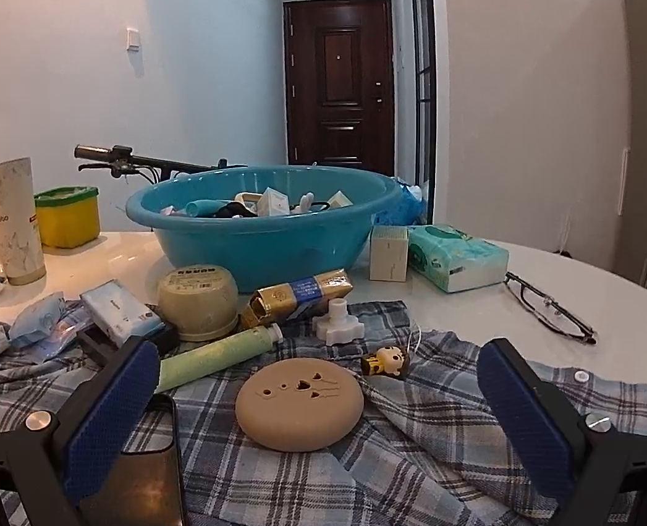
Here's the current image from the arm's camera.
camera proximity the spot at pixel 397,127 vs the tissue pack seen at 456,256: The tissue pack seen at 456,256.
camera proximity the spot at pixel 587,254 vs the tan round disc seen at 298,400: The tan round disc seen at 298,400.
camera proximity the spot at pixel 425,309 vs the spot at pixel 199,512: The spot at pixel 199,512.
